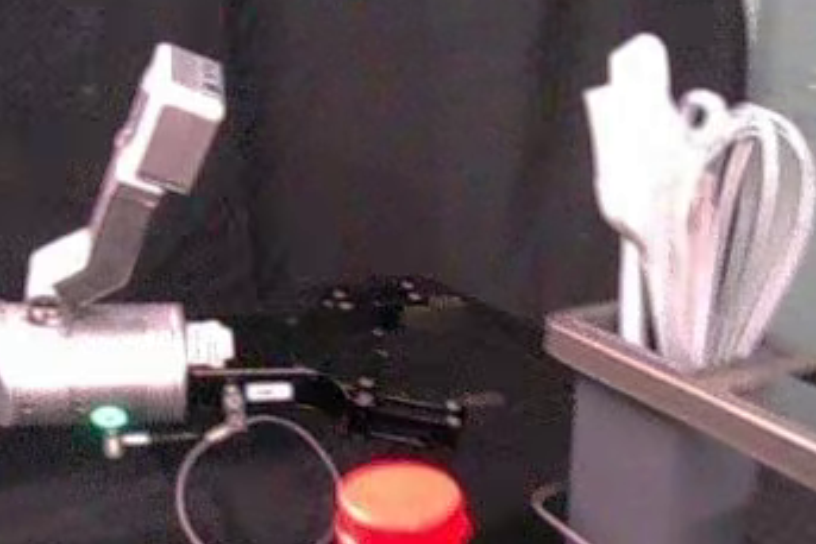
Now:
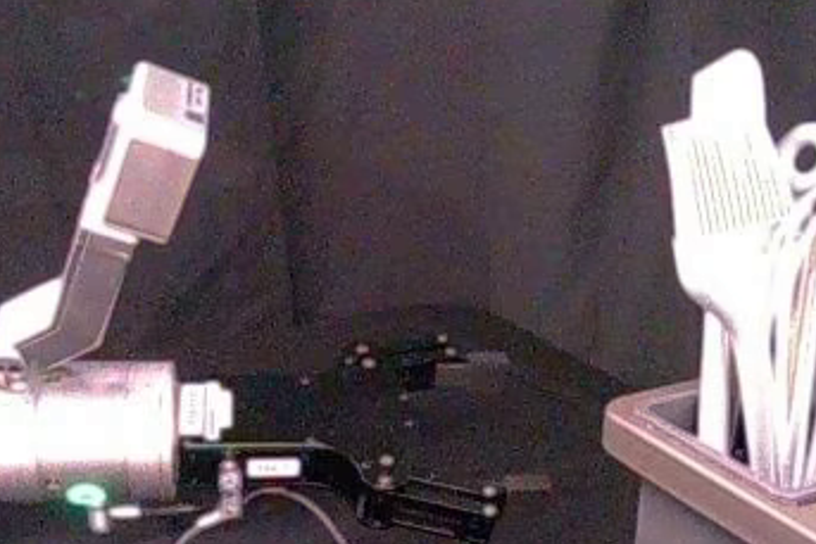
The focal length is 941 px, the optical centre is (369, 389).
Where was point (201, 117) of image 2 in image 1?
[216, 88]
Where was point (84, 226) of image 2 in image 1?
[118, 179]
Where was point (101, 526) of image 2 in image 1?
[114, 452]
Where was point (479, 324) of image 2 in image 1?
[431, 284]
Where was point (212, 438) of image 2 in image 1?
[217, 366]
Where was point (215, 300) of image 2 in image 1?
[186, 274]
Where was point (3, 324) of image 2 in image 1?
[38, 269]
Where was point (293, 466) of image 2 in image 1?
[287, 390]
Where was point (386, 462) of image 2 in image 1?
[365, 383]
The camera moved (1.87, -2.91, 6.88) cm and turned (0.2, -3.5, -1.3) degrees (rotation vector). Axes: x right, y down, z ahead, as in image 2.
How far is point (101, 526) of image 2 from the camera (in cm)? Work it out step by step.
Same point in image 1: (114, 452)
Lens distortion: small
Without the rotation = (114, 452) rotated by (-0.2, 3.5, 1.3) degrees = (173, 449)
Parallax in y = 449 - 526 = -77 px
Pixels from centre = 449 - 389 = 60 px
Depth = (focal length × move down - pixels from centre × move ahead) / parallax = (941 × (-2.91) - 60 × 6.88) / (-77) = (-2738.31 - 412.8) / (-77) = -3151.11 / (-77) = 40.9 cm
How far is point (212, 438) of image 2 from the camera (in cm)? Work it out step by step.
Same point in image 1: (217, 366)
Lens distortion: small
Without the rotation = (217, 366) rotated by (-0.2, 3.5, 1.3) degrees = (276, 367)
Parallax in y = 367 - 438 = -71 px
Pixels from centre = 367 - 389 = -22 px
Depth = (focal length × move down - pixels from centre × move ahead) / parallax = (941 × (-2.91) - (-22) × 6.88) / (-71) = (-2738.31 - (-151.36)) / (-71) = -2586.95 / (-71) = 36.4 cm
